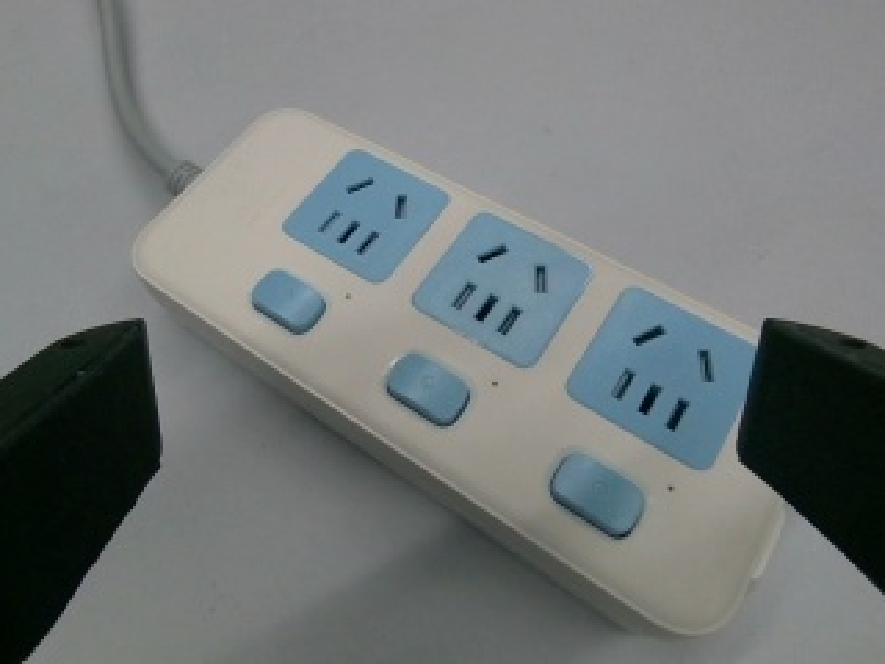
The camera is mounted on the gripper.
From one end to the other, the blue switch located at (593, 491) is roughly 18 mm.
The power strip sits 137 mm from the camera.
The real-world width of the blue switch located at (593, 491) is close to 11 mm.
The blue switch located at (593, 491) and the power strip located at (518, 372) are 30 mm apart.
